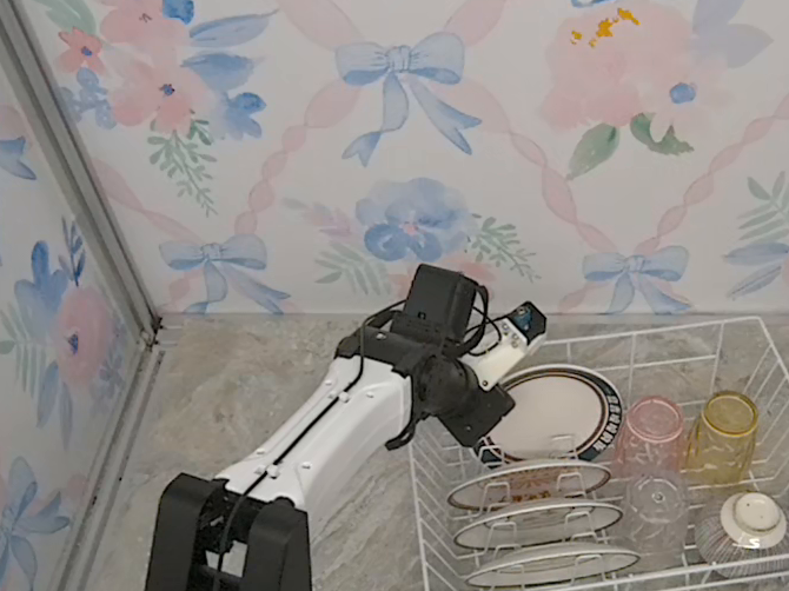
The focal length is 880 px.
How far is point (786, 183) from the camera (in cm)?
110.3
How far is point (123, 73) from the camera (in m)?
0.981
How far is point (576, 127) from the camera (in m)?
1.044
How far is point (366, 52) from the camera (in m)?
0.973
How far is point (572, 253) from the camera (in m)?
1.188
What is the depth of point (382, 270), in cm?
120.4
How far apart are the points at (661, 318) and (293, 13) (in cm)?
62.4
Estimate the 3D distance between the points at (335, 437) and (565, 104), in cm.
58.2
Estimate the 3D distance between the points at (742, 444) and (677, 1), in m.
0.480
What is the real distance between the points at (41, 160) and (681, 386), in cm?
82.2
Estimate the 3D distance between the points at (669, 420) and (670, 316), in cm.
32.7
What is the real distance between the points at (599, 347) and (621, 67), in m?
0.364
